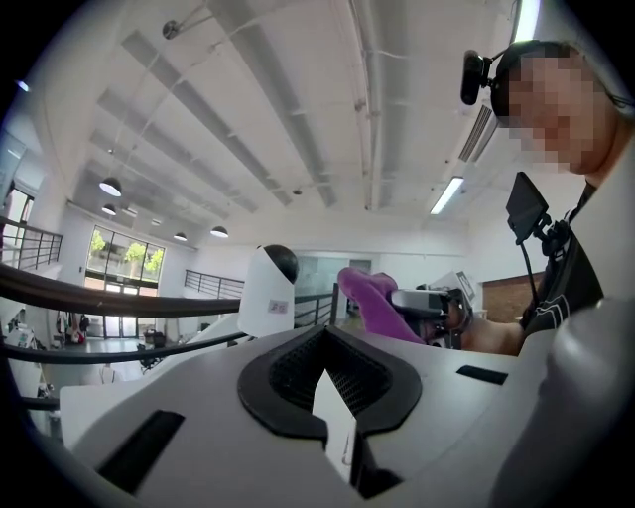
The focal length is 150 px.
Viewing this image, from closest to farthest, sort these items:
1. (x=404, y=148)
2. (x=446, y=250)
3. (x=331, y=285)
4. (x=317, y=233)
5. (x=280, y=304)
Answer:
(x=280, y=304) < (x=404, y=148) < (x=446, y=250) < (x=317, y=233) < (x=331, y=285)

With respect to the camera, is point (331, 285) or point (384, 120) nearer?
point (384, 120)

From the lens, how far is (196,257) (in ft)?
20.78

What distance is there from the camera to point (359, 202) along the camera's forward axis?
4530 mm

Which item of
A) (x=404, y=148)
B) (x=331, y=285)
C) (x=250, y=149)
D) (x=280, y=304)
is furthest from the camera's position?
(x=331, y=285)

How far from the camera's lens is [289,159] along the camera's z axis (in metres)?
3.16

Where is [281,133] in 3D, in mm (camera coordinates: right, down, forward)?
(-832, -2359, 2439)

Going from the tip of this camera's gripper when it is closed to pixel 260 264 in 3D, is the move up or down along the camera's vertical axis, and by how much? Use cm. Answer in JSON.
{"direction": "up", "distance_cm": 3.9}

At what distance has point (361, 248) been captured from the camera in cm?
440.0

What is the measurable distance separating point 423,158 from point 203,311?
146.88 inches

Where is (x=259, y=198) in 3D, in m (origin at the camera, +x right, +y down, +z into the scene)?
(-2.275, -1.932, 4.927)

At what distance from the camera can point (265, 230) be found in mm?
5515

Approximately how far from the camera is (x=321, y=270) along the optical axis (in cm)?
631.8

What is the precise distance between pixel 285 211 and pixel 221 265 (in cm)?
358.8

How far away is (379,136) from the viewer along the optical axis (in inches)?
77.90

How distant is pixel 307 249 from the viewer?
4958 millimetres

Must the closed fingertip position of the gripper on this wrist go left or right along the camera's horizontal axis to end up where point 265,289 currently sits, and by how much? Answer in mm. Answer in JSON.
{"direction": "left", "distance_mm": 79}

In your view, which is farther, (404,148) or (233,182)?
(233,182)

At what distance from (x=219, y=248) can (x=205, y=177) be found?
3389mm

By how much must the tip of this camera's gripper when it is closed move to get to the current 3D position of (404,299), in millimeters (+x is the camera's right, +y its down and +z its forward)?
(95, 6, 65)

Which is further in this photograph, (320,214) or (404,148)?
(320,214)

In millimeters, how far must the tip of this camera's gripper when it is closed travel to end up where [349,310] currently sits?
6562

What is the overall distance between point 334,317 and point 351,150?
4.07 metres

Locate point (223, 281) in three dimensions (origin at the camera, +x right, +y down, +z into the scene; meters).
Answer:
(-4.182, 1.176, 5.575)

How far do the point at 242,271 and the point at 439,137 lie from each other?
6.80 metres

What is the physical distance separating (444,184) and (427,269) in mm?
2203

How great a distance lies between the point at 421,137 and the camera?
1923 mm
